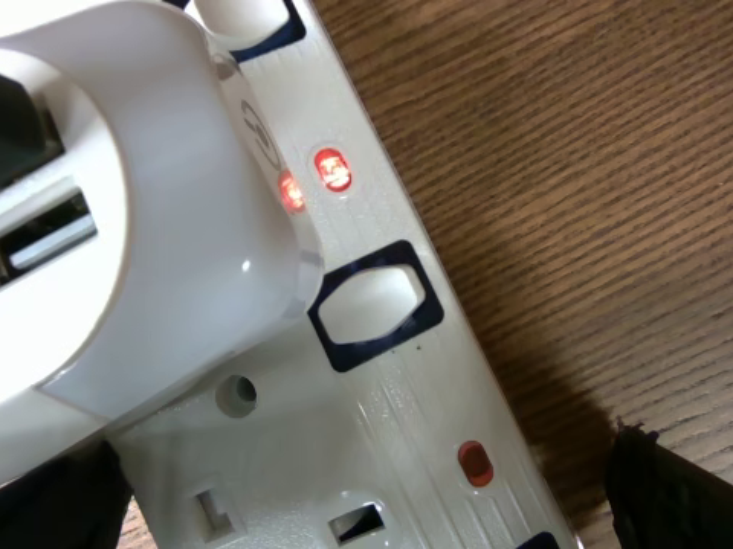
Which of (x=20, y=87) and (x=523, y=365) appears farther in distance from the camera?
(x=523, y=365)

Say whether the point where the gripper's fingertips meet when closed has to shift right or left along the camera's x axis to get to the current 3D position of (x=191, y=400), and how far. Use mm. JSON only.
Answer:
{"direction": "left", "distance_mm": 30}

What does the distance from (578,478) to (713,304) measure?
1.69 inches

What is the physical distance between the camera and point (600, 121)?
3.79 inches

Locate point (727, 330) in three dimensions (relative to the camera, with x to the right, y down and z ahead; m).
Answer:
(0.070, 0.011, 0.094)

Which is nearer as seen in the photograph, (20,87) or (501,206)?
(20,87)

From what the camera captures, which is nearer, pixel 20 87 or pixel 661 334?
pixel 20 87

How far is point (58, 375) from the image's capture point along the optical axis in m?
0.050

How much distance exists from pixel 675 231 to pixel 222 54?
8.7 centimetres

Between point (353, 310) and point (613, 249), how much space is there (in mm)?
54

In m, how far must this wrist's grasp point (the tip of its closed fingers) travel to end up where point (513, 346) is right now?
0.035

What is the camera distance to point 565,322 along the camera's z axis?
0.098m

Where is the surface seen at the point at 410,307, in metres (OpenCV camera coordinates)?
(0.007, 0.005, 0.082)

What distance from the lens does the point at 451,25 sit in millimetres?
100

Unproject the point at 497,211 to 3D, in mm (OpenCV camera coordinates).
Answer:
(26, -13, 99)

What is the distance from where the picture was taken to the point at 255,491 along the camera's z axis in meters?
0.081

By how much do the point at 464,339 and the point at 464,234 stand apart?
0.026 m

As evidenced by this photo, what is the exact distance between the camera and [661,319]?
0.095 m

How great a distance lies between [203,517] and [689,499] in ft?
0.245

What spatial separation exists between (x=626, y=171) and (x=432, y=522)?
74mm

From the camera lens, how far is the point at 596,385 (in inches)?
3.84

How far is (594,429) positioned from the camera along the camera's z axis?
97 mm

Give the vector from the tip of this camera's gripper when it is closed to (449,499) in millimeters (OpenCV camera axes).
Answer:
(13, 2, -15)

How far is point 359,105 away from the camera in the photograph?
3.37 inches
